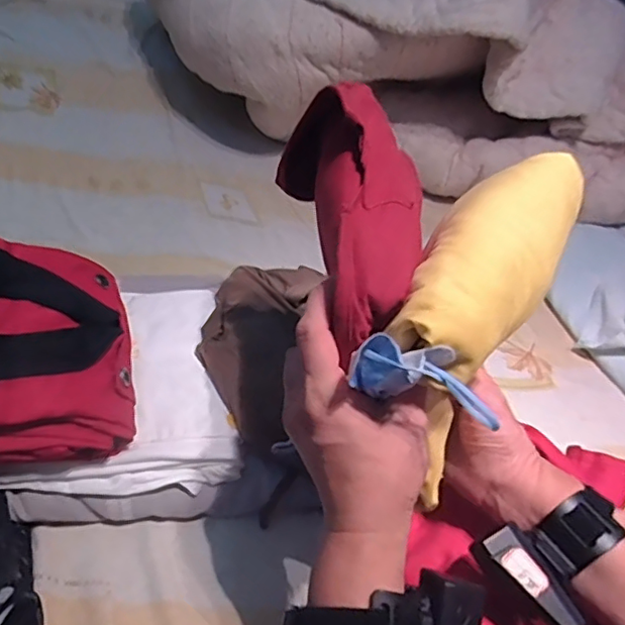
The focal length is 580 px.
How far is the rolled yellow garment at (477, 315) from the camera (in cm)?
33.9
